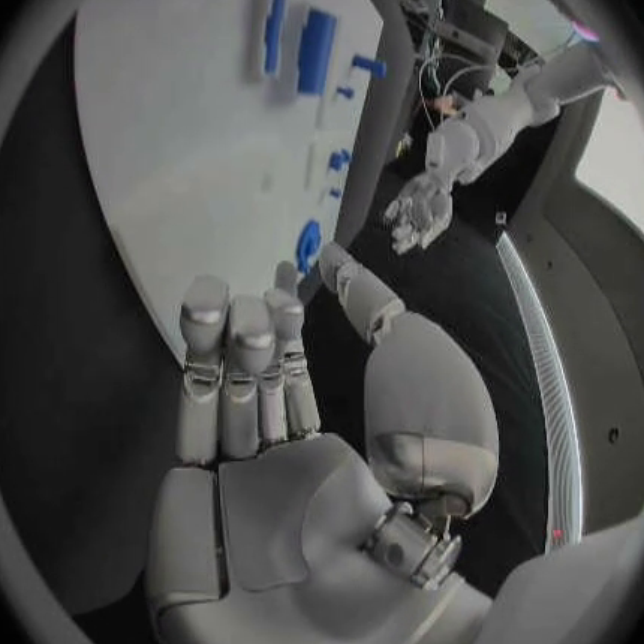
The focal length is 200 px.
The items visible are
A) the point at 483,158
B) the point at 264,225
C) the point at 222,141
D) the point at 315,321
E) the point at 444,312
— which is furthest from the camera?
the point at 444,312

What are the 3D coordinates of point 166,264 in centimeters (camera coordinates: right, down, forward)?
(-10.6, -3.1, 11.2)

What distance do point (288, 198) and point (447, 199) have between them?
0.989ft

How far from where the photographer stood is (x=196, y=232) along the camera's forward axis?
0.413ft

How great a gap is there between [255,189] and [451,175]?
0.363 meters

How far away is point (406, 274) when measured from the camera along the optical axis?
4.220 ft

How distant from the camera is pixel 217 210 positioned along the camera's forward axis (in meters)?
0.135

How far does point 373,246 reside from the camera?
1419mm

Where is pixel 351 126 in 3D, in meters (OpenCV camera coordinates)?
(0.048, -0.257, 0.270)

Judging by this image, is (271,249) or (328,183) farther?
(328,183)

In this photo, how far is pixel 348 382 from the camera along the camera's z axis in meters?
0.790

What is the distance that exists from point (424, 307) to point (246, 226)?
1.168m

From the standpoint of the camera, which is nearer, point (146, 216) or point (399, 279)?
point (146, 216)

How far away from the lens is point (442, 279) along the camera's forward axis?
1.355m

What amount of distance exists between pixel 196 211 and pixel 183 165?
30mm

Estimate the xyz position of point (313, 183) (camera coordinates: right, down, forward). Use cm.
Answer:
(-1.1, -15.7, 26.0)

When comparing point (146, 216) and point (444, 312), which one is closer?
point (146, 216)

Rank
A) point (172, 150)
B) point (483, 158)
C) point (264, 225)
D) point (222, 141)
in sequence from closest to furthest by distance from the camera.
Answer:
point (172, 150) → point (222, 141) → point (264, 225) → point (483, 158)

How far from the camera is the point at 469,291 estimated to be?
1346 millimetres

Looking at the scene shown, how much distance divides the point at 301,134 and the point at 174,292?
0.580ft

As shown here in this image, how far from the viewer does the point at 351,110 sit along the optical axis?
242 millimetres

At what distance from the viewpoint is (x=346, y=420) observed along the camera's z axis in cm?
70.5

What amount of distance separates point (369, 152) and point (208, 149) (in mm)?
478
